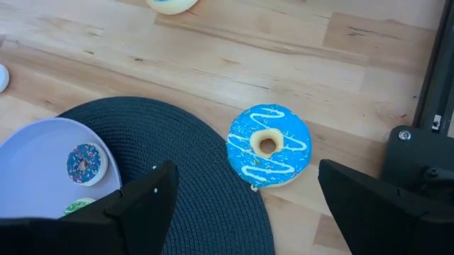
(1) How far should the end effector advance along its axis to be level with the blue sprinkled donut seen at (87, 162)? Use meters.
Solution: 0.134 m
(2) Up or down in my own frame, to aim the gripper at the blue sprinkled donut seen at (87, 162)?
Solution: down
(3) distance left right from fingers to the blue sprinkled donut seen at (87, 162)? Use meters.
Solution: 0.169 m to the left
